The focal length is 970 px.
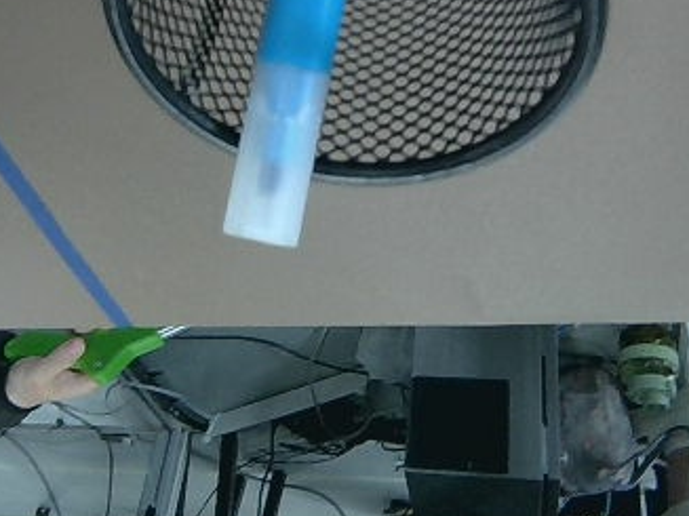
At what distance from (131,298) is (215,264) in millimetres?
59

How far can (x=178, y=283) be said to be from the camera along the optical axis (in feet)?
1.479

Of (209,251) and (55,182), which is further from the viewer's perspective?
(209,251)

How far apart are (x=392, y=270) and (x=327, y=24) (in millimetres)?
263

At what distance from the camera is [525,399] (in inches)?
61.57

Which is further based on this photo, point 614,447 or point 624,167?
point 614,447

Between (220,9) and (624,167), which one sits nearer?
(220,9)

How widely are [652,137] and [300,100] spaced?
0.201 metres

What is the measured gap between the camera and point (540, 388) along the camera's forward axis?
1.573 meters

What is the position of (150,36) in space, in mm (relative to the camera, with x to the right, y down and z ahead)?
(-39, -44, 190)

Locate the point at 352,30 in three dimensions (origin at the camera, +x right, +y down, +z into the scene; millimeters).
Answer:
(2, -55, 233)

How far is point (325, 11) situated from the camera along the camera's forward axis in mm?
161

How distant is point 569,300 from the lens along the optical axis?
42.6cm

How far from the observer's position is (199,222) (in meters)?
0.406

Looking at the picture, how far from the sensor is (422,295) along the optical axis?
0.436 metres

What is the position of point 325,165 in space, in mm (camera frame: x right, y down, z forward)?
(-4, -21, 216)

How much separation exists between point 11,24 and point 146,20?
0.497ft

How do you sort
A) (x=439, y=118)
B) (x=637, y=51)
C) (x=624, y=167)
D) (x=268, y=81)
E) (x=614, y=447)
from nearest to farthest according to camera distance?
(x=268, y=81) → (x=439, y=118) → (x=637, y=51) → (x=624, y=167) → (x=614, y=447)

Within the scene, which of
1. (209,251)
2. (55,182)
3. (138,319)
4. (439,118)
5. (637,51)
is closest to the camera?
(439,118)

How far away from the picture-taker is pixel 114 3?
0.574 feet

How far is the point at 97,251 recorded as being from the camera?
0.436 m

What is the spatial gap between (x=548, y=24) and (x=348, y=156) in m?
0.052

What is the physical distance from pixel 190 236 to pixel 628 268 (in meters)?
0.181
